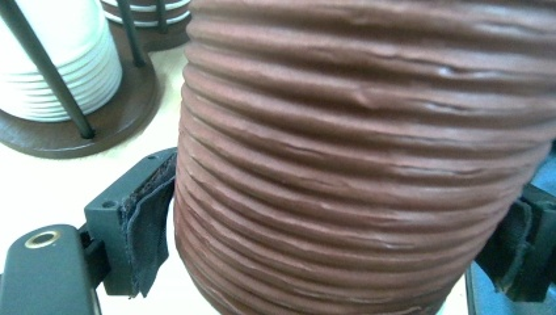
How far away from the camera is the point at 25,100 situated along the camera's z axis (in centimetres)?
15.2

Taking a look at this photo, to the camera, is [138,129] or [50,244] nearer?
[50,244]

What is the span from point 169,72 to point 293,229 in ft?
0.68

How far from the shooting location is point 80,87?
160 mm

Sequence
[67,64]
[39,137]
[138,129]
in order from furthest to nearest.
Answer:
[138,129] → [39,137] → [67,64]

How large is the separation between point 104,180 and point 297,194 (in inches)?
6.59

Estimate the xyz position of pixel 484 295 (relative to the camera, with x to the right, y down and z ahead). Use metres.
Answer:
(0.141, 0.095, 0.193)

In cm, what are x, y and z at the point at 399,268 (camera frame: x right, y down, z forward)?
(2.3, 2.1, 5.5)

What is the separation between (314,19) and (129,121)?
0.18 meters

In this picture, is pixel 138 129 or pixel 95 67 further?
pixel 138 129

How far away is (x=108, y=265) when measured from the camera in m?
0.07

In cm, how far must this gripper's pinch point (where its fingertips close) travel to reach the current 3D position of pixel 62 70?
13.5

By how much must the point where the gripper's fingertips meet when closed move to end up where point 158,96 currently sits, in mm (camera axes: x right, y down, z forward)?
(-99, -53, 99)

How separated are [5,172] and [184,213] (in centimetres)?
16.7

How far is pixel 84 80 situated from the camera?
0.16m

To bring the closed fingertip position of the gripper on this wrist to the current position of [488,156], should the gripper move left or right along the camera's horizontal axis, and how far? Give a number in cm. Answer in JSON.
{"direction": "right", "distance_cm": 2.7}

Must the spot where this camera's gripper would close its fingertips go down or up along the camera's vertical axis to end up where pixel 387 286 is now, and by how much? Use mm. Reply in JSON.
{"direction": "down", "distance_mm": 18}

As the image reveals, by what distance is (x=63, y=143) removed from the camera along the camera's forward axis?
0.557 feet

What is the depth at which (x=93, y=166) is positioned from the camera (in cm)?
17.9

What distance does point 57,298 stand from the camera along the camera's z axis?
50 millimetres

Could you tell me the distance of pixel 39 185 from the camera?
0.547 ft

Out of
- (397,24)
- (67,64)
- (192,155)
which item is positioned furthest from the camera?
(67,64)

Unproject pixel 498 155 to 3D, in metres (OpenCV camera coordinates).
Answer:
(0.039, 0.000, 0.050)

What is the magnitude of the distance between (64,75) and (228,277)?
150 millimetres

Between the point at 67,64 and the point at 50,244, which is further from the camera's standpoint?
the point at 67,64

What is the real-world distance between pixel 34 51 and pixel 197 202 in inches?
4.21

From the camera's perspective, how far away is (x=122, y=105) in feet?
0.62
